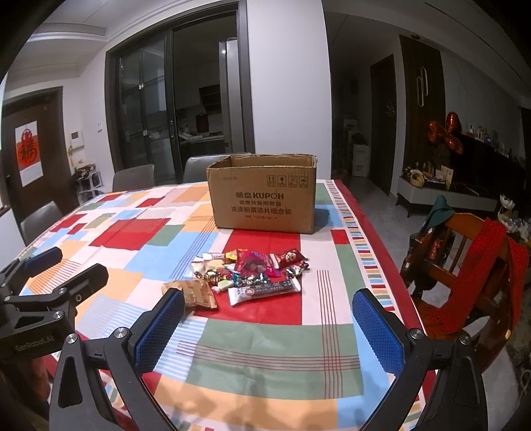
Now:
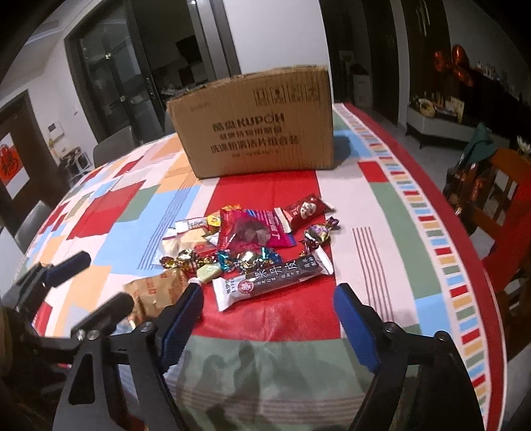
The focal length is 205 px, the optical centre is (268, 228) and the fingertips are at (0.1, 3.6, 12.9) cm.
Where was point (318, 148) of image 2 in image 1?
[303, 219]
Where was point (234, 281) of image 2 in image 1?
[243, 289]
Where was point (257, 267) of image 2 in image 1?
[256, 283]
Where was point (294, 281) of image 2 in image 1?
[277, 293]
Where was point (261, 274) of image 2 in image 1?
[259, 287]
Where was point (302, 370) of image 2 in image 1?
[276, 340]
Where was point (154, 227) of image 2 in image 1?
[182, 254]
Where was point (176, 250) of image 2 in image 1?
[203, 270]
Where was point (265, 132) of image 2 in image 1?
[269, 204]
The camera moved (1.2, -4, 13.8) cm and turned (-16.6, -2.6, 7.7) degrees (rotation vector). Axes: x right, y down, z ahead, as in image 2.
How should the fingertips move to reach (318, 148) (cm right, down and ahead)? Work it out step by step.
Match in image 1: (303, 219)
Lens distortion: small
Corrected for the turn = (303, 219) rotated by (16.6, 2.6, -7.7) degrees = (309, 151)
Disparity in x = 309 - 318 = -9 px, too small to triangulate
Depth ≈ 26.6 cm
Right of the camera ≈ 7.0 cm
Down from the camera ≈ -11.2 cm
Offset = (right, down, depth) - fingertips = (7.0, -11.2, 26.6) - (0.1, 3.6, 12.9) = (6.9, -14.8, 13.7) cm
Between the fingers? no
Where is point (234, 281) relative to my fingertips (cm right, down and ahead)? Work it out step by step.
Match in image 1: (243, 289)
Lens distortion: small
Corrected for the turn = (243, 289) rotated by (16.6, 2.6, -7.7) degrees = (257, 230)
Disparity in y = 230 - 281 = -51 px
Pixels from centre = 230 - 228 = 2 px
Depth = (focal length * move down - pixels from centre * move ahead) / disparity = (205 * (-4) - 2 * 13.8) / (-51) = (-820 - 27.6) / (-51) = -847.6 / (-51) = 16.6 cm
Right of the camera ≈ -2.8 cm
Down from the camera ≈ 4.5 cm
Offset = (right, down, depth) - fingertips = (-2.8, 4.5, 16.6) - (0.1, 3.6, 12.9) = (-2.9, 0.9, 3.7) cm
Between the fingers? no
